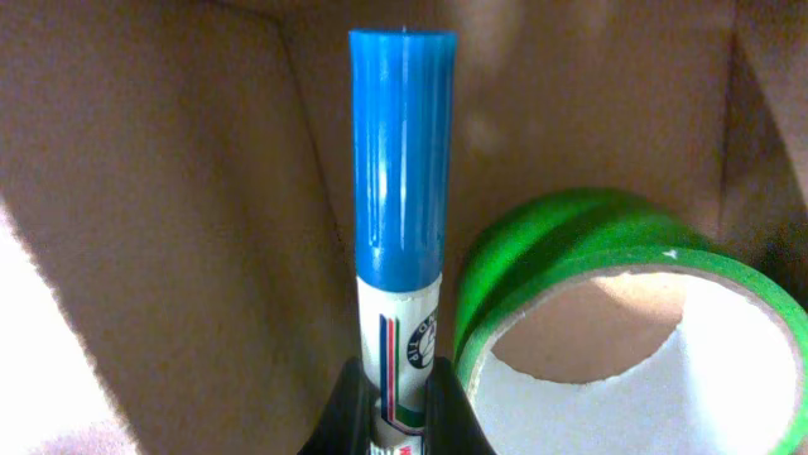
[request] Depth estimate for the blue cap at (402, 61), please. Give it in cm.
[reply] 5.7 cm
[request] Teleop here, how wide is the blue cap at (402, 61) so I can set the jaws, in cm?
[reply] 1.5 cm
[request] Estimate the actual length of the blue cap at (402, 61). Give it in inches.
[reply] 1.6 in
